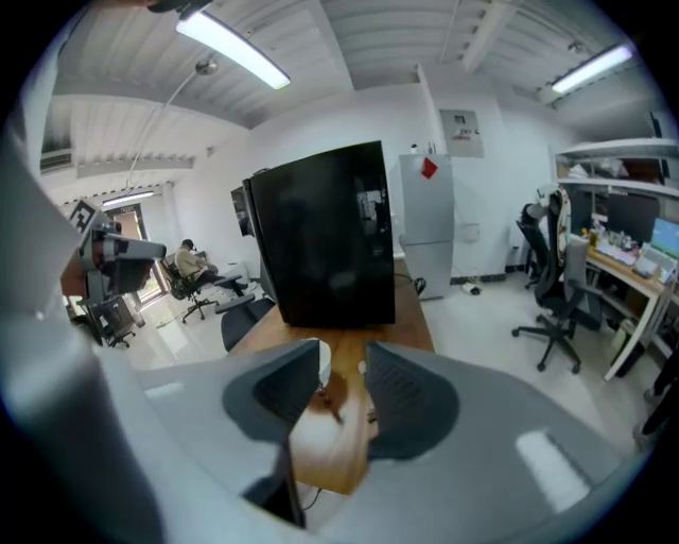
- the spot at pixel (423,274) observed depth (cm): 157
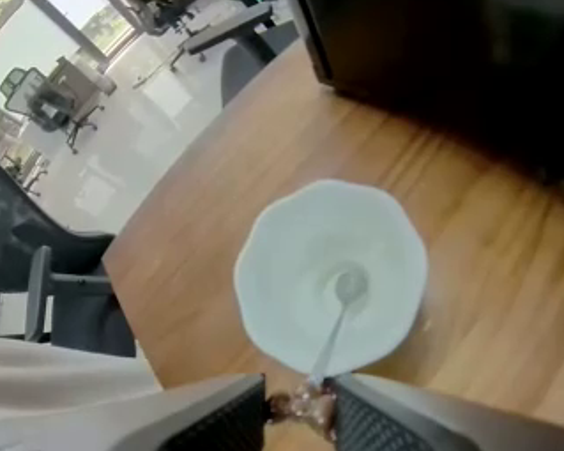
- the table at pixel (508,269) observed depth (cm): 16
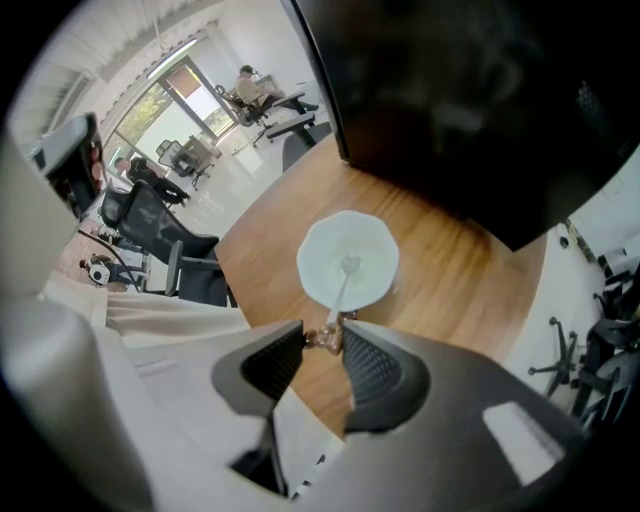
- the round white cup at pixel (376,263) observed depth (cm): 15
